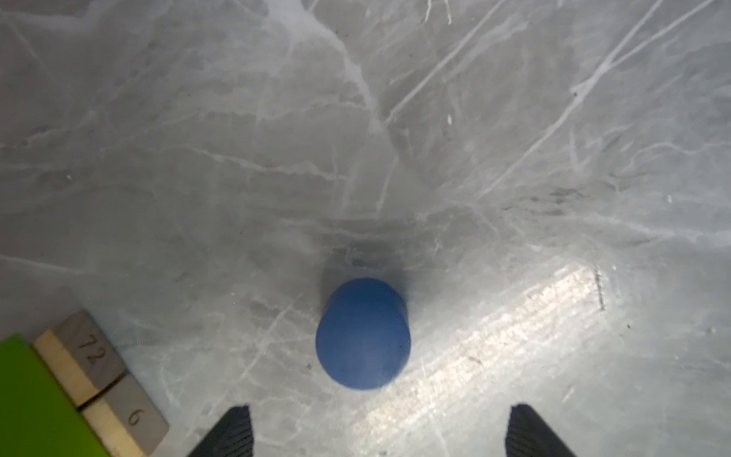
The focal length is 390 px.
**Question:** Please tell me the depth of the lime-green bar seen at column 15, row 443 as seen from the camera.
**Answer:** It's roughly 11.4 centimeters from the lens.

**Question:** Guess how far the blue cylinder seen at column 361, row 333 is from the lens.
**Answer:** Its depth is about 12.3 centimeters.

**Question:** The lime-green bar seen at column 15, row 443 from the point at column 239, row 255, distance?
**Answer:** Best guess: 7.4 centimeters.

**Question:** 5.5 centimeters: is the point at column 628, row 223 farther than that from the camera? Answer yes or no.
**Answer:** yes

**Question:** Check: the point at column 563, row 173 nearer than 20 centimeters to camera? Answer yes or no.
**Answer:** yes

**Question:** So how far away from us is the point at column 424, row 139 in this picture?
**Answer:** It's about 12.5 centimeters away.

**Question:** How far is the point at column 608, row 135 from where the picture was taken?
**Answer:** I'd estimate 12.1 centimeters.

